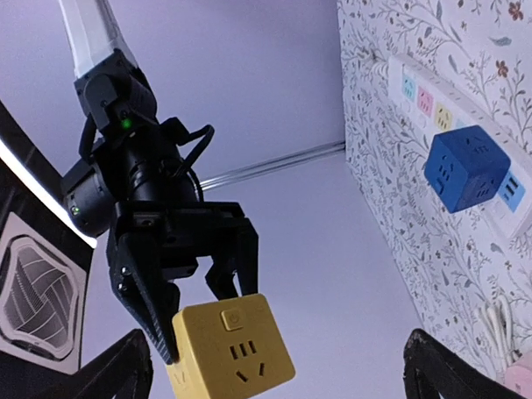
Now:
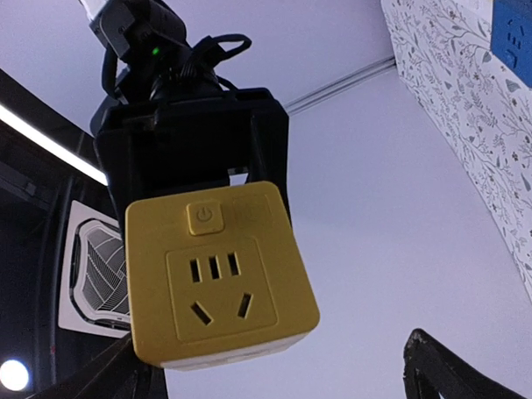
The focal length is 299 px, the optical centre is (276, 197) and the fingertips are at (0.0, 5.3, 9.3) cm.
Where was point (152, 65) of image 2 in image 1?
[122, 138]
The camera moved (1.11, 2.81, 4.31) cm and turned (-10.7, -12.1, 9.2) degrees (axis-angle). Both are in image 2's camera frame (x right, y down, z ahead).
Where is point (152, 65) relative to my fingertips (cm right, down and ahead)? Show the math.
Match in image 1: (122, 138)
Lens distortion: too large to triangulate
Depth: about 21.9 cm
Right of the camera: about -10.3 cm
Down from the camera: about -11.0 cm
From the fingertips = (right, down, depth) - fingertips = (-10.3, -11.0, 21.9) - (0.0, 5.3, 9.3) = (-10.3, -16.3, 12.6) cm
Is that point where the fingertips would close? no
